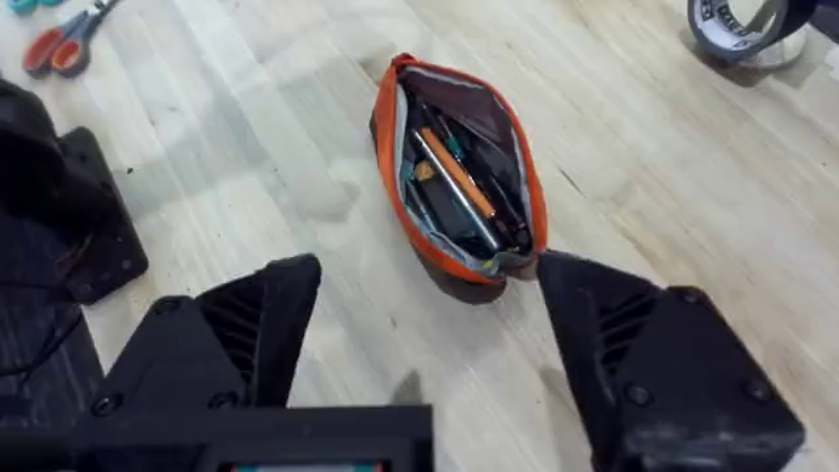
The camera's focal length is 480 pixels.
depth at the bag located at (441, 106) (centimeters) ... 43.3
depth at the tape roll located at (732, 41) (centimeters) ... 46.6
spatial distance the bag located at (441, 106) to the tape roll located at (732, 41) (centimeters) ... 29.6
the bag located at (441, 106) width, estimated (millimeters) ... 112
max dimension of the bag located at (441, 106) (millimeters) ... 192
